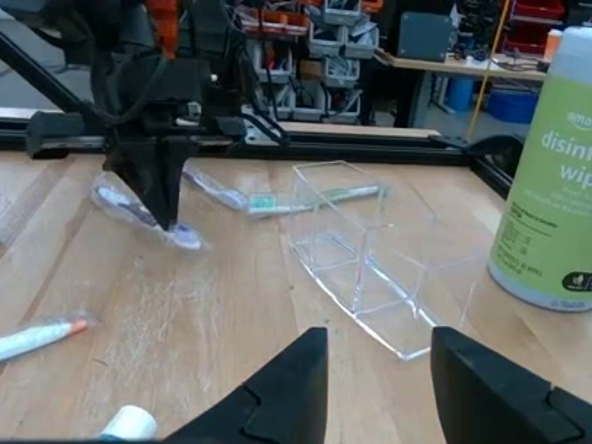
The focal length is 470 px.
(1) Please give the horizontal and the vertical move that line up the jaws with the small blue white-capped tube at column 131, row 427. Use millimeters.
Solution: left: 115 mm; down: 109 mm
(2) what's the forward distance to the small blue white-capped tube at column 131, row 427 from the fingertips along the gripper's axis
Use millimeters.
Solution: 101 mm
